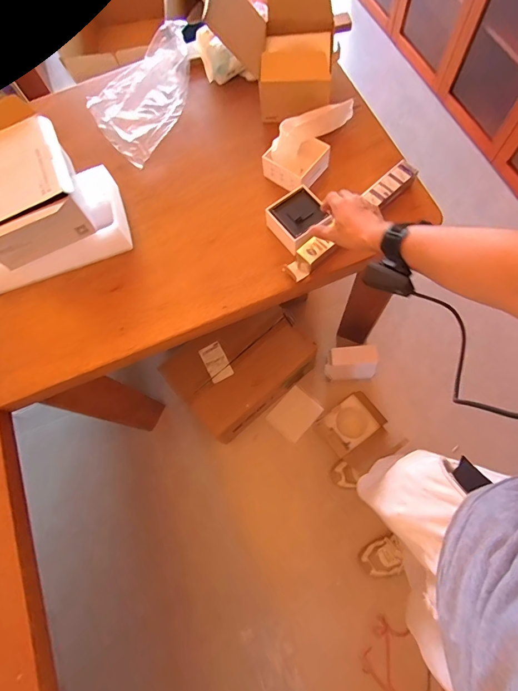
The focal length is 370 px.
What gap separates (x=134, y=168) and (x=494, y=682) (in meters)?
1.03

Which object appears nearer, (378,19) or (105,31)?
(105,31)

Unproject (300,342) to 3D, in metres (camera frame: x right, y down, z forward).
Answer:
(0.135, -0.010, 1.203)

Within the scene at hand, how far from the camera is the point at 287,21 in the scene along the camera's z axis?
849mm

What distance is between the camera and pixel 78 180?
2.495ft

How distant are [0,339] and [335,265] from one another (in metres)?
0.72

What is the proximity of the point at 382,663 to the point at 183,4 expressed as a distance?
2.21 m

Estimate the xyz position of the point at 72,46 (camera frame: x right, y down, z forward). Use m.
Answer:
(-0.607, -0.973, 1.214)

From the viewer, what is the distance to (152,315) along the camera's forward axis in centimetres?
76.8

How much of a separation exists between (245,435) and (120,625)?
2.308 ft

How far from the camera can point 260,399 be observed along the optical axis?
1.22m

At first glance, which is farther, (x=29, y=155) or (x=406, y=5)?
(x=406, y=5)

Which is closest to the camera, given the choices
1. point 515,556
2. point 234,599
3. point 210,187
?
point 515,556

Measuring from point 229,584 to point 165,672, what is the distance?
294 mm

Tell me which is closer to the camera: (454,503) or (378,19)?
(454,503)

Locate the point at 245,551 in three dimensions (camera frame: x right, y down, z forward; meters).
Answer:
(-0.047, 0.737, 1.335)

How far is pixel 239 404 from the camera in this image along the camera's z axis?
3.960ft

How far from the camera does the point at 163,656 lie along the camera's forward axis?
116.3cm

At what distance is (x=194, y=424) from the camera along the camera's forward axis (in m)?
1.44

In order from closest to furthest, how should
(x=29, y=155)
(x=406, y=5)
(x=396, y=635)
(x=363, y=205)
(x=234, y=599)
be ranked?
(x=363, y=205) < (x=29, y=155) < (x=396, y=635) < (x=234, y=599) < (x=406, y=5)

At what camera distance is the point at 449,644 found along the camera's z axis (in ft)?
1.47

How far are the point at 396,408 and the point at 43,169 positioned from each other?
3.983 feet

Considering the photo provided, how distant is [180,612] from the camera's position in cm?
123.0
